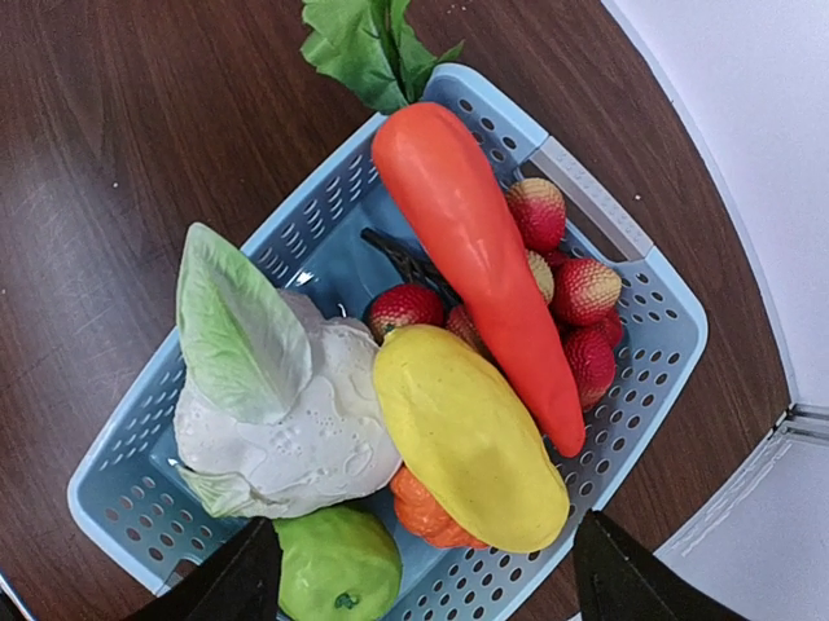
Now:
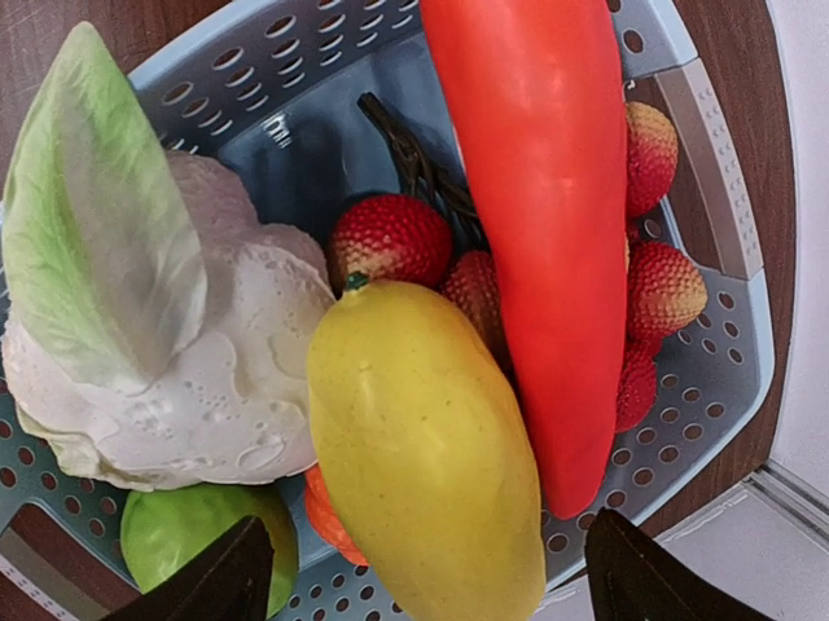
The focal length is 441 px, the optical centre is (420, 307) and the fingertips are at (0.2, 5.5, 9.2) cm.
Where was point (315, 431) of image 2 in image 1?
[388, 420]
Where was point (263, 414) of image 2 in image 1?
[355, 427]
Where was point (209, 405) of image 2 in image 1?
[322, 425]
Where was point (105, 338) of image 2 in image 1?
[263, 382]
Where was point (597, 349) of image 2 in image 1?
[532, 326]
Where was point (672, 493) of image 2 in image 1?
[656, 423]
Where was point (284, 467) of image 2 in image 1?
[375, 472]
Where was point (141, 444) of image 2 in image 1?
[281, 465]
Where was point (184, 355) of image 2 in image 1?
[304, 393]
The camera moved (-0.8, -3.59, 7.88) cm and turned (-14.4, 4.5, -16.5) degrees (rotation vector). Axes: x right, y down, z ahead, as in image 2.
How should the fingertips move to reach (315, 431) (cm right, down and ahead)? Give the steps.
In image 1: (388, 420)
Lens distortion: small
Corrected for the turn = (388, 420) rotated by (14.4, -4.5, 16.5) degrees = (340, 290)
Parallax in y = 290 - 431 = -141 px
Pixels from centre = 290 - 307 = -17 px
Depth = (focal length * move down - pixels from centre * move ahead) / parallax = (441 * (-3.59) - (-17) * 7.88) / (-141) = (-1583.19 - (-133.96)) / (-141) = -1449.23 / (-141) = 10.3 cm
Right of the camera ≈ -2.6 cm
Down from the camera ≈ 3.0 cm
Offset = (right, down, depth) - fingertips = (-2.6, 3.0, 10.3) - (0.2, 5.5, 9.2) = (-2.8, -2.5, 1.1) cm
If I closed now, would that point be between the fingertips? no
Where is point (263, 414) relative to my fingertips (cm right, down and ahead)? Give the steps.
In image 1: (355, 427)
Lens distortion: small
Corrected for the turn = (355, 427) rotated by (14.4, -4.5, 16.5) degrees = (306, 288)
Parallax in y = 288 - 414 = -126 px
Pixels from centre = 288 - 307 = -19 px
Depth = (focal length * move down - pixels from centre * move ahead) / parallax = (441 * (-3.59) - (-19) * 7.88) / (-126) = (-1583.19 - (-149.72)) / (-126) = -1433.47 / (-126) = 11.4 cm
Right of the camera ≈ -4.3 cm
Down from the camera ≈ 2.9 cm
Offset = (right, down, depth) - fingertips = (-4.3, 2.9, 11.4) - (0.2, 5.5, 9.2) = (-4.5, -2.6, 2.2) cm
If I closed now, would that point be between the fingertips? no
